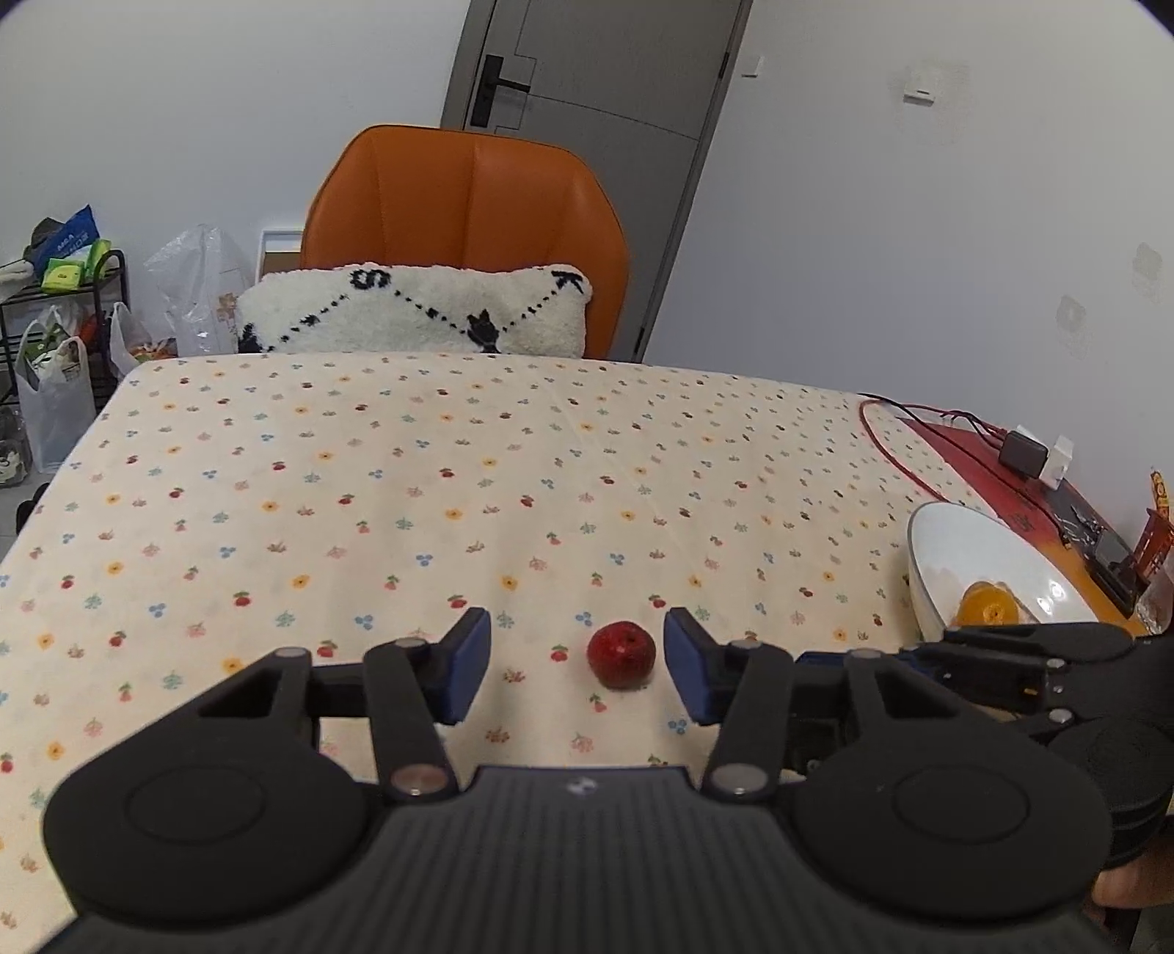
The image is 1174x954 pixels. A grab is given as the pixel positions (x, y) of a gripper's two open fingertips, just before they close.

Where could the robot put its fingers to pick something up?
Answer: [[602, 615], [617, 718]]

